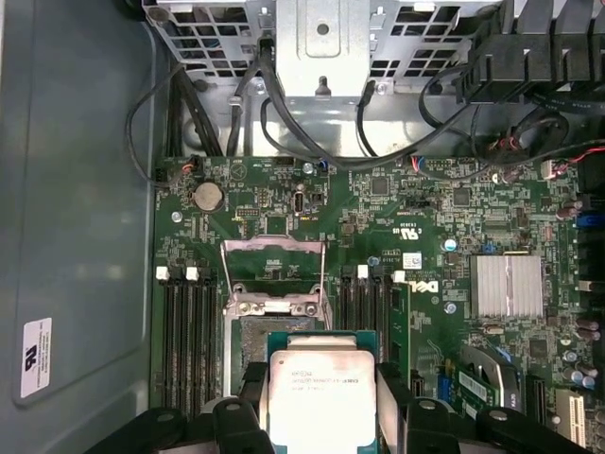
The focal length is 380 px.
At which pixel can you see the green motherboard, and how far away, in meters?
(425, 218), 0.267 meters

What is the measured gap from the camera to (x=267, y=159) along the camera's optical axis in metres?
0.27

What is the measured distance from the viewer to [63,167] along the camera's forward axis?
0.17 m

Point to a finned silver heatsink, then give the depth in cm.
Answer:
[508,287], 25.2 cm

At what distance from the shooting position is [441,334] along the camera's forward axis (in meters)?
0.26

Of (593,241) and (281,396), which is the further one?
(593,241)

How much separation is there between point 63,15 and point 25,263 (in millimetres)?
113

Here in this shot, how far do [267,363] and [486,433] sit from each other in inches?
3.24

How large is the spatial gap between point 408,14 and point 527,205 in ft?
0.51

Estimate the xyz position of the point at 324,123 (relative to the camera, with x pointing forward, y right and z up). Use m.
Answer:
(0.286, 0.019, 0.082)

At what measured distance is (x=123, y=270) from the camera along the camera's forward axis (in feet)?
0.76

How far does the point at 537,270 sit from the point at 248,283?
0.20m

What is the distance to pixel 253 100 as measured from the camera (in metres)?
0.29

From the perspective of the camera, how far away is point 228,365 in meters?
0.26

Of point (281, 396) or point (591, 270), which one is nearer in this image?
point (281, 396)

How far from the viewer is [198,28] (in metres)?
0.22

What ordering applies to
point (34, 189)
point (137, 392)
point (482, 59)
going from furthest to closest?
point (137, 392) → point (482, 59) → point (34, 189)

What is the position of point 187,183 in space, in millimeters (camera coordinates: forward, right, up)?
(272, -82, 34)

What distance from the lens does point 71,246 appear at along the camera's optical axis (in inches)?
6.98

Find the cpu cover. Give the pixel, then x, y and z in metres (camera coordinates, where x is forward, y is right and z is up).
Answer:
[275,244], at (0.267, -0.017, -0.009)
